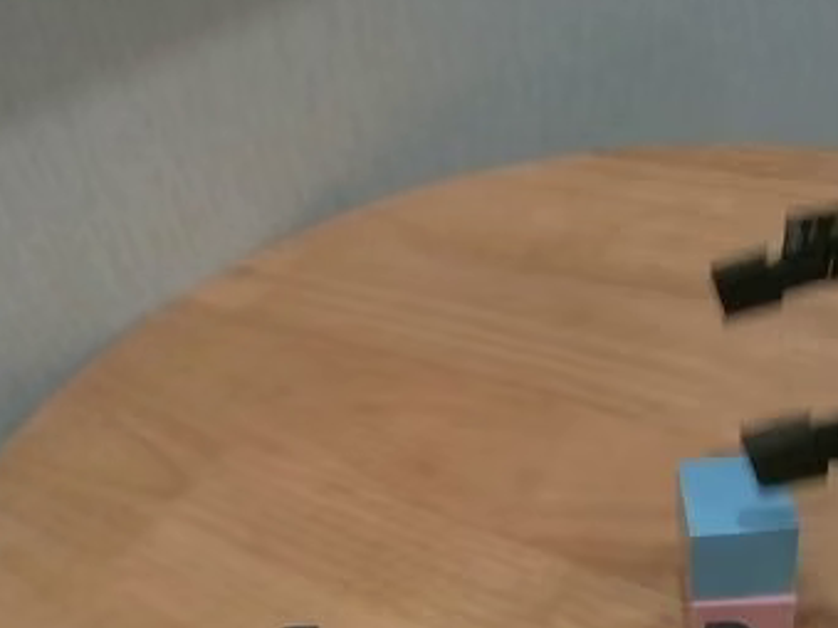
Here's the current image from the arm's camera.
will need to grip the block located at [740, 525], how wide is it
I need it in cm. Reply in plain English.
Probably around 3.1 centimeters.
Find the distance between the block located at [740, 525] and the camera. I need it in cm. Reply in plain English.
Approximately 27.2 centimeters.
